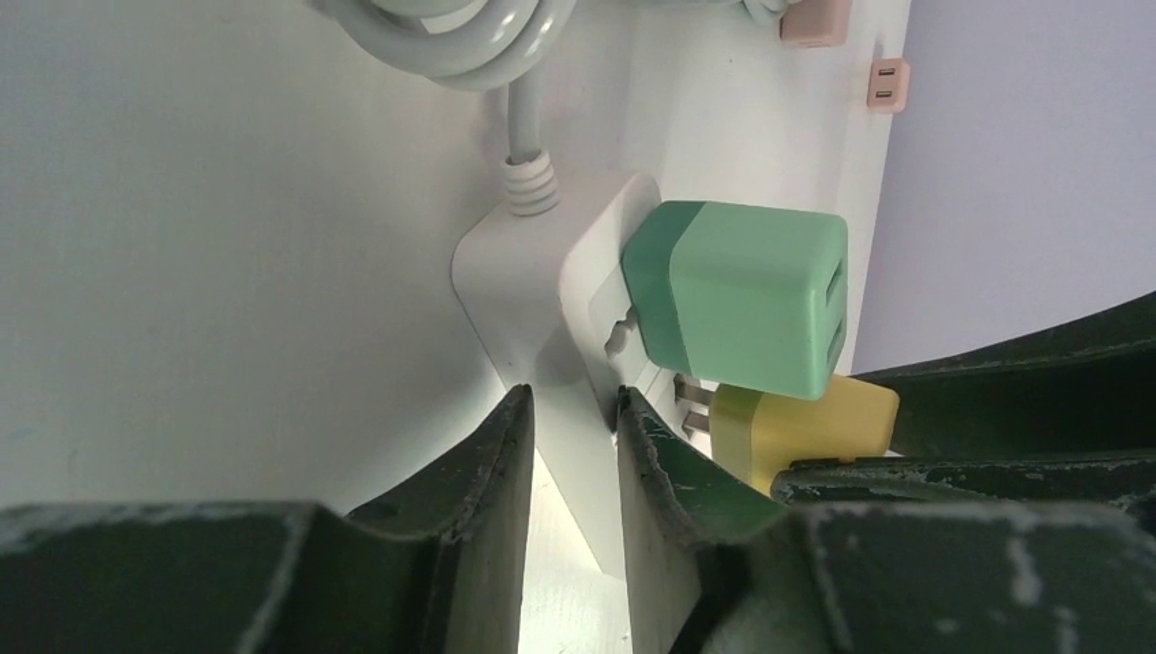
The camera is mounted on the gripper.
Question: Checking: how far is the yellow plug at pixel 772,429 from my camera right now? Reply in plain English.
Answer: The range from the camera to the yellow plug at pixel 772,429 is 152 millimetres.

Question: Can I get the width of the green adapter at pixel 732,266? Reply in plain English.
Answer: The width of the green adapter at pixel 732,266 is 50 millimetres.

